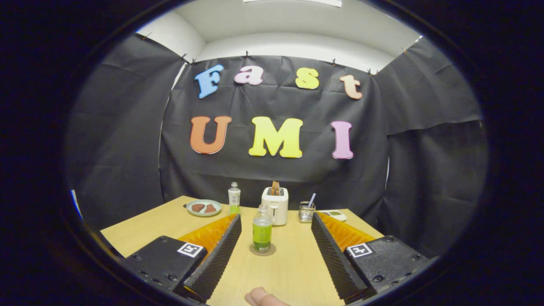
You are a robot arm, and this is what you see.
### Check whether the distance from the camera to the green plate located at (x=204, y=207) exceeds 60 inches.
no

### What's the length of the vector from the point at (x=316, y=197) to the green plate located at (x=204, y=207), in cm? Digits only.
70.5

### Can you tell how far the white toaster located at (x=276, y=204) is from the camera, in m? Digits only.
0.589

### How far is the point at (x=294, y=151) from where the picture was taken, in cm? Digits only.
90.5

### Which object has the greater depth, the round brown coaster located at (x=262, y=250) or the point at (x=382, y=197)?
point at (x=382, y=197)

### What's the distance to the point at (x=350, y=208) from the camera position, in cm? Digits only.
83.9

